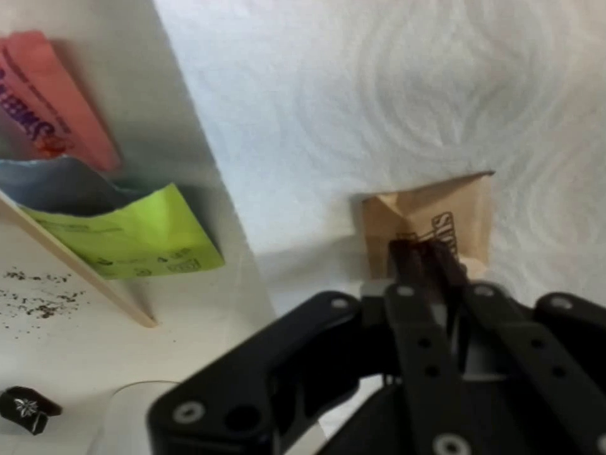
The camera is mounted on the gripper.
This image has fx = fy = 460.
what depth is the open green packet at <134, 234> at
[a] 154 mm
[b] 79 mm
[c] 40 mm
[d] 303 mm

a

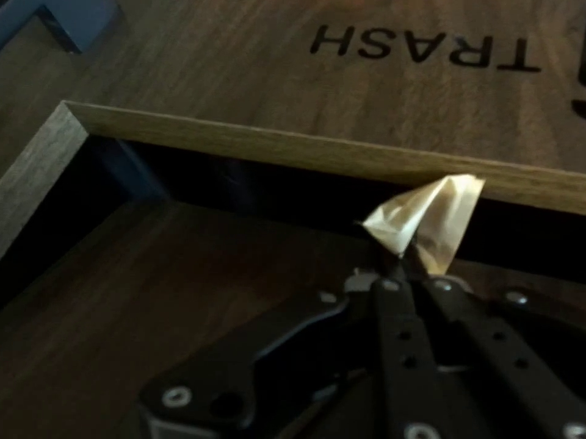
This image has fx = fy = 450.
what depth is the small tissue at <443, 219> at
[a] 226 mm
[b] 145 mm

b

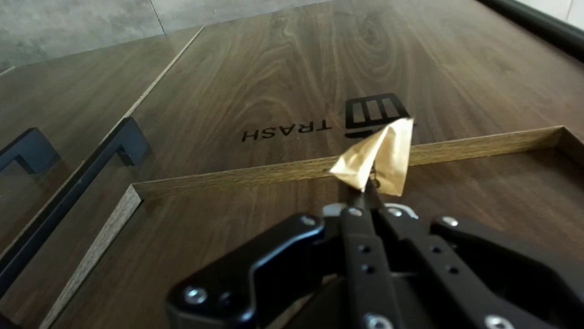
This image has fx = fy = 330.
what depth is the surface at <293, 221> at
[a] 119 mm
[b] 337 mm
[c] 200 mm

a

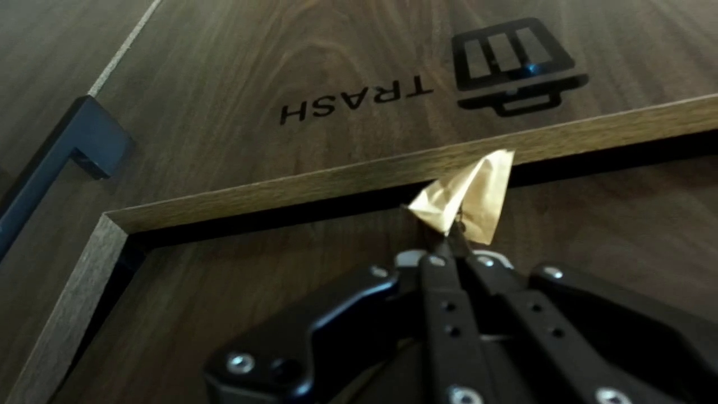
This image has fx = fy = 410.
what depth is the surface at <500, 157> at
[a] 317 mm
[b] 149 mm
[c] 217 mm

b

